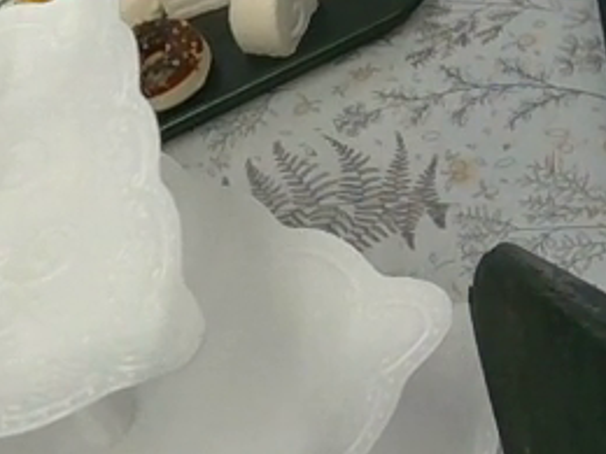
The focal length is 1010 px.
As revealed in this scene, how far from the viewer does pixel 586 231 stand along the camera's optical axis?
1.686ft

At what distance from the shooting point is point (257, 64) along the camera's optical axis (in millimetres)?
637

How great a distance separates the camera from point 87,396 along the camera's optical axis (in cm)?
22.7

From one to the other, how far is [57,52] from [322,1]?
1.256ft

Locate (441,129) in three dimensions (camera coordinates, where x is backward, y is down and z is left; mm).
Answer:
(-573, -56, -76)

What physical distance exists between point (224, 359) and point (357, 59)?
0.305 m

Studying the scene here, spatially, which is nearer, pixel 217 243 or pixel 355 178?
pixel 217 243

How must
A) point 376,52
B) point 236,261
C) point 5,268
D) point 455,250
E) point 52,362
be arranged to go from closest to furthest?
1. point 52,362
2. point 5,268
3. point 236,261
4. point 455,250
5. point 376,52

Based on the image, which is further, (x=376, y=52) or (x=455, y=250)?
(x=376, y=52)

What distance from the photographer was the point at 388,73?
0.605m

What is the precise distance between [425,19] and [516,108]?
3.60 inches

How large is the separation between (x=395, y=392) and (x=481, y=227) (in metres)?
0.218

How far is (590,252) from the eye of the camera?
50.7cm

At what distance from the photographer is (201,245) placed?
0.380 m

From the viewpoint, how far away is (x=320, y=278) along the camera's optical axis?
0.366 metres

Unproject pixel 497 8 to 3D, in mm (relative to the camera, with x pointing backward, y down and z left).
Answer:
(-609, -132, -115)

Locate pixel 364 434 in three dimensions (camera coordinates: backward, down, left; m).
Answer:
(-0.329, 0.065, -0.018)

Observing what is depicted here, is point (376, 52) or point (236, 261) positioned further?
point (376, 52)

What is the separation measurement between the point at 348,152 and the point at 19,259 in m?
0.338

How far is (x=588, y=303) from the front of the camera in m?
0.120

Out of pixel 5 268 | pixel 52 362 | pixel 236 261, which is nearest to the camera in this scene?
pixel 52 362

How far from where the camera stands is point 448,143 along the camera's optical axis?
0.566 m
